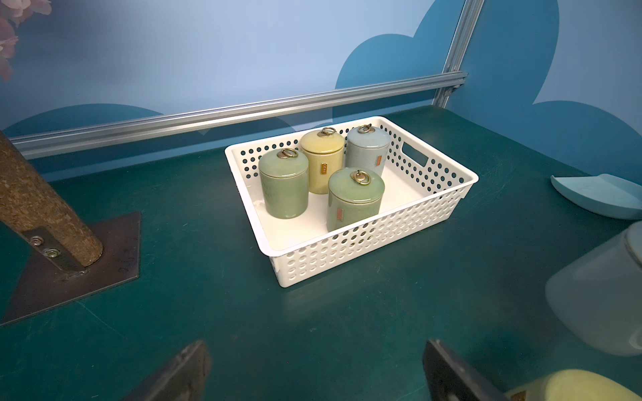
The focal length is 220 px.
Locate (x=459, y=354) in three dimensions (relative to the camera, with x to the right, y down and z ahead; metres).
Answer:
(0.156, 0.139, 0.246)

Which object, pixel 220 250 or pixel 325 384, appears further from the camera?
pixel 220 250

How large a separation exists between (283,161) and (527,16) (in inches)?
27.52

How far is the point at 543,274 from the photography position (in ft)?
1.030

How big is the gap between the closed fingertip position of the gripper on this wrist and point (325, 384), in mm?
168

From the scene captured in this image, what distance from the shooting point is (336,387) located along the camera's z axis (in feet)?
0.736

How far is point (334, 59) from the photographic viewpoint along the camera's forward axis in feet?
1.849

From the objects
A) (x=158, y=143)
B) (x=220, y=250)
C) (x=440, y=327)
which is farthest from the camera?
(x=158, y=143)

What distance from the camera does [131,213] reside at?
0.385 meters

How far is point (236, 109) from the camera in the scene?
0.503 metres

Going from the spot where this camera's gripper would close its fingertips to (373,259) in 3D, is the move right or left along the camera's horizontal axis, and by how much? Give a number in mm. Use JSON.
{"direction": "right", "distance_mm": 82}

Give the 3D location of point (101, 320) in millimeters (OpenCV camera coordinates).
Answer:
(-254, 112, 264)

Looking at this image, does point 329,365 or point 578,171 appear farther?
point 578,171

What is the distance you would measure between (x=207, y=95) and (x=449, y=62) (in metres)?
0.717

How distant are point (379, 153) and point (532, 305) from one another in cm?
29.0

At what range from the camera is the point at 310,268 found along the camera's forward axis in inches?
11.30

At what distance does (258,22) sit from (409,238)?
49.5 cm

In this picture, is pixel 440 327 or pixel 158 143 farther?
pixel 158 143

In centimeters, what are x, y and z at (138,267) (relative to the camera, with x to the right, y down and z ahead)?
(-24.6, 6.3, 30.9)

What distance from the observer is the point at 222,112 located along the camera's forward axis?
0.494 m

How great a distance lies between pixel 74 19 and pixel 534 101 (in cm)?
95.7

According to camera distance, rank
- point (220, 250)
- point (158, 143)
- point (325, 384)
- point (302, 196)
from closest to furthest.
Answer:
point (325, 384) → point (220, 250) → point (302, 196) → point (158, 143)

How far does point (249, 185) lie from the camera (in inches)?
17.07

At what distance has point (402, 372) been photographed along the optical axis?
0.766 feet

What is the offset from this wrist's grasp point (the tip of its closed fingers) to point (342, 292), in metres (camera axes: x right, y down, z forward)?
(0.033, 0.040, 0.195)

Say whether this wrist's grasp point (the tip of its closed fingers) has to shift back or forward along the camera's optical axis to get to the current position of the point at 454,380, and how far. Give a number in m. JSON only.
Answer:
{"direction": "back", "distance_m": 0.022}

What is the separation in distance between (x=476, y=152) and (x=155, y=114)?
725 mm
